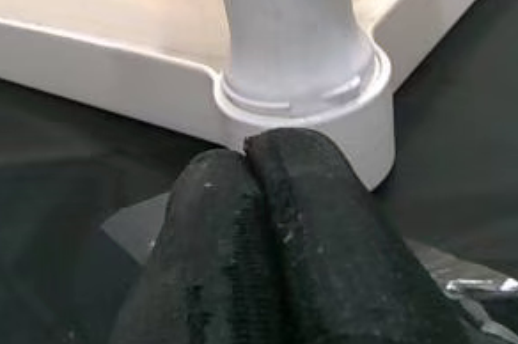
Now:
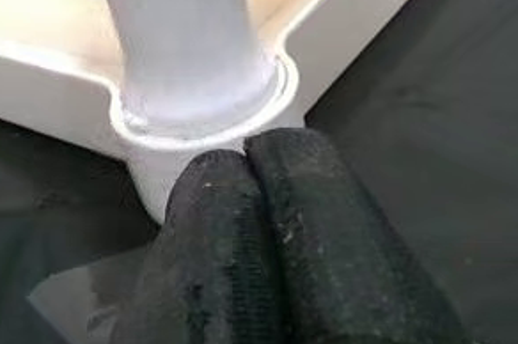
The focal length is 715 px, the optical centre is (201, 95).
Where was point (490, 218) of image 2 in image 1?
[493, 163]
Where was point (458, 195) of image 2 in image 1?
[467, 146]
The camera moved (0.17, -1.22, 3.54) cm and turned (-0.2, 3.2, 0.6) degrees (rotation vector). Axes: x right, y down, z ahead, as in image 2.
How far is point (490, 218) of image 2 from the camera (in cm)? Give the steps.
Match in image 1: (493, 163)
Lens distortion: small
Corrected for the turn = (493, 163) rotated by (0.2, -3.2, -0.6) degrees = (448, 156)
Parallax in y = 156 - 218 = -62 px
Pixels from centre = 156 - 95 = 61 px
Depth = (focal length × move down - pixels from centre × move ahead) / parallax = (715 × (-1.22) - 61 × 3.54) / (-62) = (-872.3 - 215.94) / (-62) = -1088.24 / (-62) = 17.6 cm
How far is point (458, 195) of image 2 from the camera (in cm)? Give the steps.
Match in image 1: (467, 146)
Lens distortion: small
Corrected for the turn = (467, 146) rotated by (0.2, -3.2, -0.6) degrees = (423, 140)
Parallax in y = 140 - 195 = -55 px
Pixels from centre = 140 - 95 = 45 px
Depth = (focal length × move down - pixels from centre × move ahead) / parallax = (715 × (-1.22) - 45 × 3.54) / (-55) = (-872.3 - 159.3) / (-55) = -1031.6 / (-55) = 18.8 cm
